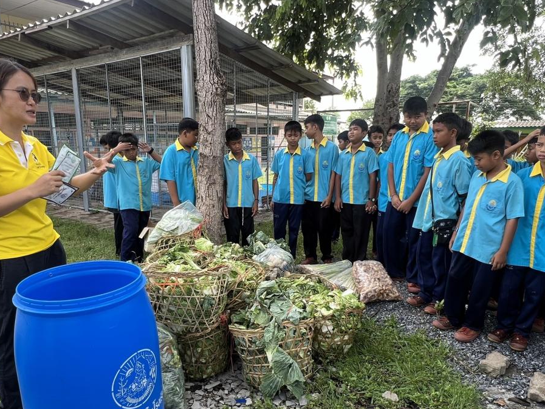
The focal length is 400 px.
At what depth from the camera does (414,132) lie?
4.39 meters

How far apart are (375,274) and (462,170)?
1.30 m

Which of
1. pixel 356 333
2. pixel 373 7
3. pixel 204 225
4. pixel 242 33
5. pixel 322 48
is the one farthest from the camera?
pixel 322 48

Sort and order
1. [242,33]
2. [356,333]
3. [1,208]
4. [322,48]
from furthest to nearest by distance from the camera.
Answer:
[322,48]
[242,33]
[356,333]
[1,208]

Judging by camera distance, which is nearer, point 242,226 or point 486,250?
point 486,250

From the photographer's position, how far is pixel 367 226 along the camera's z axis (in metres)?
4.99

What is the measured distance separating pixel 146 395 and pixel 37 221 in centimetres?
109

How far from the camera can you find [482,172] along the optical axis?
3.33 m

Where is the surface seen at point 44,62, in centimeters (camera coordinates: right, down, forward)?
(-488, -299, 880)

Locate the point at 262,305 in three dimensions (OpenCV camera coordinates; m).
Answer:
(-0.07, 0.70, 2.68)

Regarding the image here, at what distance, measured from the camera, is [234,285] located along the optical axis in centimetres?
264

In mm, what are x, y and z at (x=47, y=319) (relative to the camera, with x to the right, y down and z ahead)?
(-822, 422, 1425)

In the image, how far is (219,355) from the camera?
8.77 feet

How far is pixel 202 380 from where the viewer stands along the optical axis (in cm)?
268

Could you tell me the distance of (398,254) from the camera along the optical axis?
4765 millimetres

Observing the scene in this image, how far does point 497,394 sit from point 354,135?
3.25 meters

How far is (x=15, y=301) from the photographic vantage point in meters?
1.50

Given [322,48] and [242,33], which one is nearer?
[242,33]

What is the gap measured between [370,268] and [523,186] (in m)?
1.57

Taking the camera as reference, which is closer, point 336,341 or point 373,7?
point 336,341

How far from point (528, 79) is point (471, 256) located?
332 centimetres

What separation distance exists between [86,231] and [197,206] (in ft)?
12.8

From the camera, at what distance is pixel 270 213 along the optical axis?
28.9 ft
